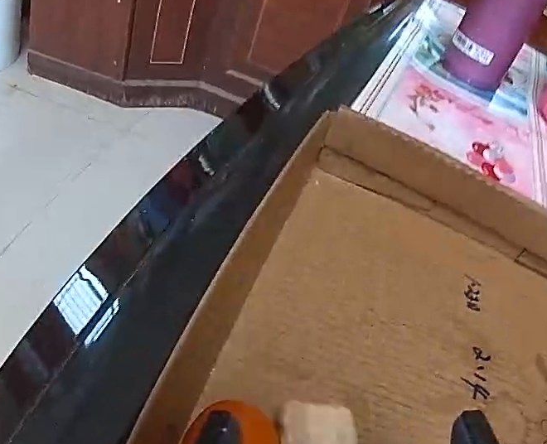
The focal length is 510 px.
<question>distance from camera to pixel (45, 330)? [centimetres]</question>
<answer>approx. 18.2 cm</answer>
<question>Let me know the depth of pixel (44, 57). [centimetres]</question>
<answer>approx. 152.3 cm</answer>
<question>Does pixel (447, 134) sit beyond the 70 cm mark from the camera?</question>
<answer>no</answer>
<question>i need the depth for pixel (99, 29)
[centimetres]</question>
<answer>approx. 139.5 cm</answer>
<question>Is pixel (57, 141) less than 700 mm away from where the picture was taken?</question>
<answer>no</answer>
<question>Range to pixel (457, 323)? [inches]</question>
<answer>approx. 8.7 in</answer>
